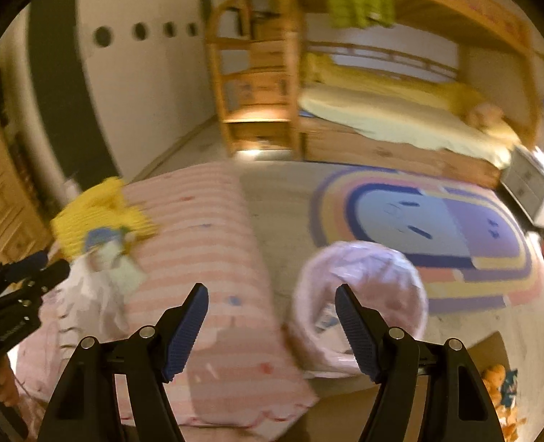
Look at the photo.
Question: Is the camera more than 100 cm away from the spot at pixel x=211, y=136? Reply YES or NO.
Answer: YES

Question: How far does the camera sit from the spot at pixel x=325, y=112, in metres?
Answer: 1.075 m

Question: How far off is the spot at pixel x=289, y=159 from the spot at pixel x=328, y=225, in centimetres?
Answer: 63.5 cm

